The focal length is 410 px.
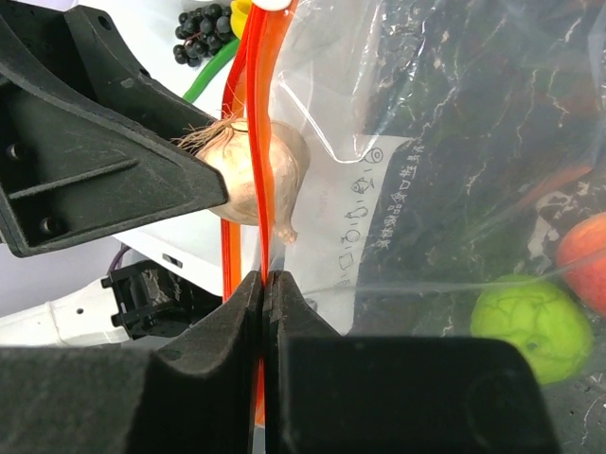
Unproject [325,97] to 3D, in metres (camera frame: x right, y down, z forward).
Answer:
(0.021, -0.121, 0.387)

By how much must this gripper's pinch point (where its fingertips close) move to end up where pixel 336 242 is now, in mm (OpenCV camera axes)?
(45, -4, 241)

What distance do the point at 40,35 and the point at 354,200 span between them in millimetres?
271

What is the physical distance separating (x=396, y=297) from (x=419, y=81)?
19.1cm

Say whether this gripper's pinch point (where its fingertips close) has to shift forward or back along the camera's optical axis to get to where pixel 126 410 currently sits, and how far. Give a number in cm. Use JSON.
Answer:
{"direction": "back", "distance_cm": 11.5}

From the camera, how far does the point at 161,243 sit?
1.243 ft

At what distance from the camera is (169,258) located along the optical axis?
1.216 feet

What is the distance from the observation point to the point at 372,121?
1.233 ft

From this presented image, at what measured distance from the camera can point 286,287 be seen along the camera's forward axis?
0.124 meters

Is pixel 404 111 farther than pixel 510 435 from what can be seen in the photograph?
Yes

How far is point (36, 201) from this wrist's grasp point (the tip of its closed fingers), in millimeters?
93

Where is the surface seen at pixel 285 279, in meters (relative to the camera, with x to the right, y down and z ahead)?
(-0.006, 0.017, 0.131)

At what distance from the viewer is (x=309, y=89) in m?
0.390

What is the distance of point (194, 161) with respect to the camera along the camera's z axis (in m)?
0.145

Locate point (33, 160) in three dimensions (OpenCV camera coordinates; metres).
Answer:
(-0.103, -0.025, 0.151)

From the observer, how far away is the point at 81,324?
41.9cm

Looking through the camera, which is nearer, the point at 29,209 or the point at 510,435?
the point at 510,435

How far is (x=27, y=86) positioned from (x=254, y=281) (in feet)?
0.331

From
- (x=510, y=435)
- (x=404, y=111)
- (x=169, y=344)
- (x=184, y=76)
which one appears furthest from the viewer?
(x=184, y=76)

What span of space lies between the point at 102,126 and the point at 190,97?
47.4 cm

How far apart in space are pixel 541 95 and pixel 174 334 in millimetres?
419

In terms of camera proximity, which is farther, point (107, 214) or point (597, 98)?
point (597, 98)

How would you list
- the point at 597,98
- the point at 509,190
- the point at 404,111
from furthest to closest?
the point at 404,111
the point at 509,190
the point at 597,98

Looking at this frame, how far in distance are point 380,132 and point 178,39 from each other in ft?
1.297

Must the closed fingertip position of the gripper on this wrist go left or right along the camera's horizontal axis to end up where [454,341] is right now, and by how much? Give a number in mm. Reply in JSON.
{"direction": "right", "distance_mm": 27}

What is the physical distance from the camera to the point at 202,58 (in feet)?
1.860

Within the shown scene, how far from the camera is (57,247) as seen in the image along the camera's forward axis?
0.499 ft
